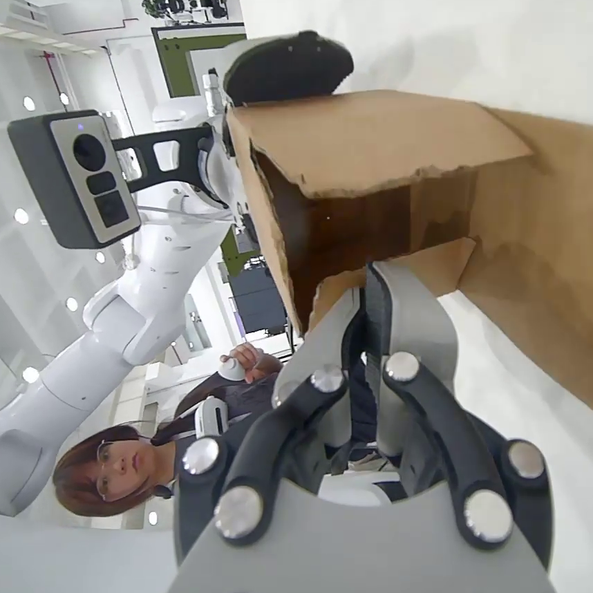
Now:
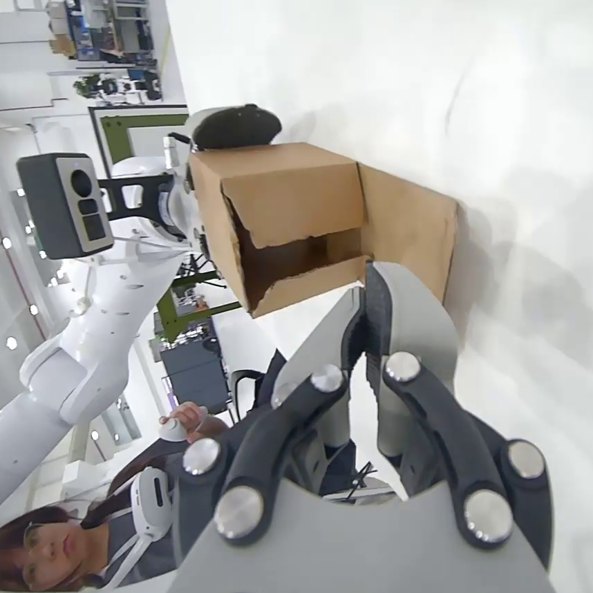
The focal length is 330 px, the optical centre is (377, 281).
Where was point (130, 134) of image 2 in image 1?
[191, 58]
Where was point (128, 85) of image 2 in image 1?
[194, 2]
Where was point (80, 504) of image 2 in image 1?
[151, 423]
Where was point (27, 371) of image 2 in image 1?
[90, 313]
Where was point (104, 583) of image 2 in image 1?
[169, 494]
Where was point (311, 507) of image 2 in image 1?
on the gripper
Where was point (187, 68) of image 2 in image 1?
out of view
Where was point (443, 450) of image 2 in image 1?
on the gripper
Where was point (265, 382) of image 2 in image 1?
hidden
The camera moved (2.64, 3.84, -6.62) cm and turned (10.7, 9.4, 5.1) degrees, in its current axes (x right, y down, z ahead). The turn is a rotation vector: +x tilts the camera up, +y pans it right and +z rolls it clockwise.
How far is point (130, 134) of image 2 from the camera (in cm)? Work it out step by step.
In image 1: (191, 58)
Lens distortion: too large to triangulate
Estimated depth ≈ 85.3 cm
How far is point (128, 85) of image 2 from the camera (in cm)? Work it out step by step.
In image 1: (194, 2)
Lens distortion: too large to triangulate
Estimated depth ≈ 440.1 cm
